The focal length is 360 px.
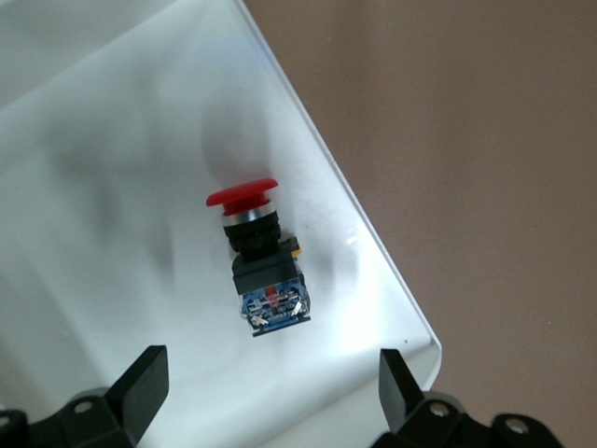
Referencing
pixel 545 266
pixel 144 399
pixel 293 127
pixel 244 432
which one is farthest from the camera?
pixel 545 266

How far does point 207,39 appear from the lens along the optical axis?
19.9cm

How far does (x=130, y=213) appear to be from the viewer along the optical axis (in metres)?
0.207

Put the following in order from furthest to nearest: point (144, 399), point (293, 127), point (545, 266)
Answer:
point (545, 266), point (293, 127), point (144, 399)

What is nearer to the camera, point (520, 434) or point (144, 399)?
point (520, 434)

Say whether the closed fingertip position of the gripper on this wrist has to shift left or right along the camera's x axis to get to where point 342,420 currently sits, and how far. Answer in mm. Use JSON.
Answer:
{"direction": "right", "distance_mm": 36}

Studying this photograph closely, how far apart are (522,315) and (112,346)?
0.378m

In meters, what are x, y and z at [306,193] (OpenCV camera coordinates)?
(0.003, -0.018, 0.207)

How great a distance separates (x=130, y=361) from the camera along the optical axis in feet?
0.715

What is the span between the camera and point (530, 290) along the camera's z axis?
1.206 feet

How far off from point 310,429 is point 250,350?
0.199 ft

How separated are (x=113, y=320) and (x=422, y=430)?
18.7 centimetres

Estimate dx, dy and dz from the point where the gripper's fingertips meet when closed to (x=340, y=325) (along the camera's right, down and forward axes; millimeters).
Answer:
(34, 0, 54)

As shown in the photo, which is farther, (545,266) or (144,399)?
(545,266)

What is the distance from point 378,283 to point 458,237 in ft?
0.600

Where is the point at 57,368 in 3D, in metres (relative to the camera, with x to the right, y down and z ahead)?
(-0.145, 0.085, 0.213)

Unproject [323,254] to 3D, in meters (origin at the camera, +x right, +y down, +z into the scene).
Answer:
(0.013, 0.017, 0.211)

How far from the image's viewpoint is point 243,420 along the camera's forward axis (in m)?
0.224

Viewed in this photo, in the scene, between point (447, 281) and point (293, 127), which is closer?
point (293, 127)

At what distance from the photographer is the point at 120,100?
0.655ft

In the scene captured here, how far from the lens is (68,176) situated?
0.202 meters

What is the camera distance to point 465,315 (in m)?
0.369

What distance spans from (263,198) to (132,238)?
85 millimetres

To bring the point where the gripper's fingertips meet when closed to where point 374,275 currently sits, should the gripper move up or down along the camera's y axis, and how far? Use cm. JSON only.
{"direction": "up", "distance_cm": 3.0}

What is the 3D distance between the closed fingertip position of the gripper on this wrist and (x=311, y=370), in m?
0.066

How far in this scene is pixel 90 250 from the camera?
0.686ft

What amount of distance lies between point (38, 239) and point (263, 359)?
0.486 ft
